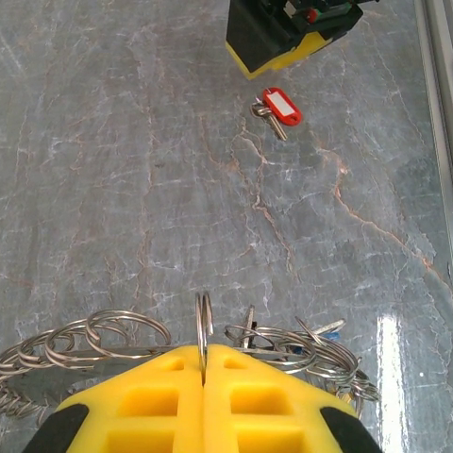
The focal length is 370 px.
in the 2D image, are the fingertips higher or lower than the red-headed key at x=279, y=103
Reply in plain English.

In the 2D image, the fingertips appear lower than the red-headed key at x=279, y=103.

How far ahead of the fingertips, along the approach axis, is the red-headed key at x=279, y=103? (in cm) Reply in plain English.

For the fingertips to be even with the red-headed key at x=279, y=103, the arm must advance 28.5cm.

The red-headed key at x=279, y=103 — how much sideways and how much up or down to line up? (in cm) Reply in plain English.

The gripper is lined up with the red-headed key at x=279, y=103 once it moves 6.9cm right and 2.7cm up.

